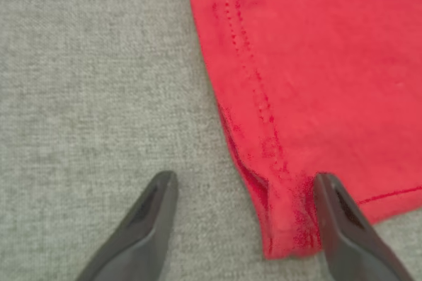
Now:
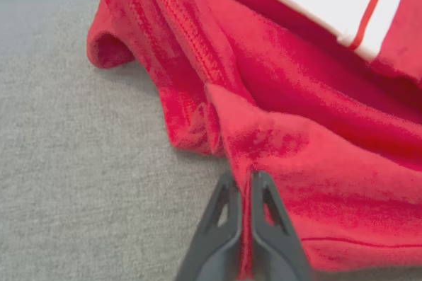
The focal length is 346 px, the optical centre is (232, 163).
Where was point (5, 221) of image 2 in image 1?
out of view
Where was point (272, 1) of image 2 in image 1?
out of view
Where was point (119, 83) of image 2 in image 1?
out of view
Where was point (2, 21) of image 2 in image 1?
out of view
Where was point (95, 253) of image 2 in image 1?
[86, 25]
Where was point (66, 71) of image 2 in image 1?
out of view
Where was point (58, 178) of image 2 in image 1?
out of view
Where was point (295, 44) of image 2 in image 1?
out of view
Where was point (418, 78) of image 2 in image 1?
out of view
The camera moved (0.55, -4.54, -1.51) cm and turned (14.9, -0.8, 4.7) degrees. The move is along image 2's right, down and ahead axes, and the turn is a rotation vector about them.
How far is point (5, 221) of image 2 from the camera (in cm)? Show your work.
Match in image 1: out of view, so can't triangulate
Depth by eye ~ 14.0 cm
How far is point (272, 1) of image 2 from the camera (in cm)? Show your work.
Match in image 1: out of view, so can't triangulate
Depth by eye ~ 16.7 cm
